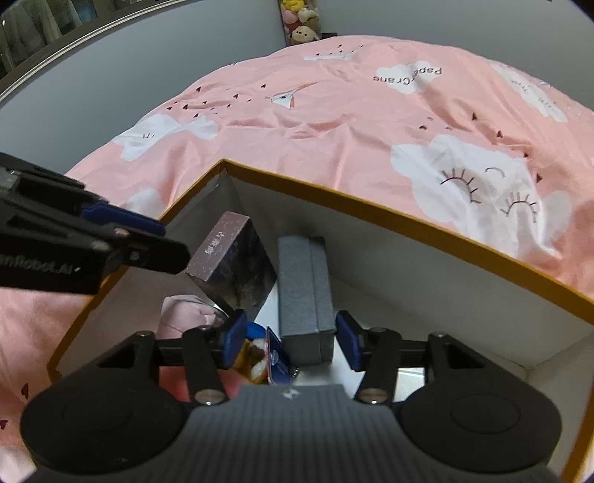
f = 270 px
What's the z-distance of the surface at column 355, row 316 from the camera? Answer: Around 22.0 cm
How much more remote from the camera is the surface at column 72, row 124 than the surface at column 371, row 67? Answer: Around 32.0 cm
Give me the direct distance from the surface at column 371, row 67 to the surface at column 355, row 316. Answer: Around 58.0 cm
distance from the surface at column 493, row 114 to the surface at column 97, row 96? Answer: Around 142.0 cm
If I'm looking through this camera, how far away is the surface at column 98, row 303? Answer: Around 15.3 cm
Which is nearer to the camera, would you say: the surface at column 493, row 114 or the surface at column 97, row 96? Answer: The surface at column 493, row 114
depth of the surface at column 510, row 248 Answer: Around 22.2 cm
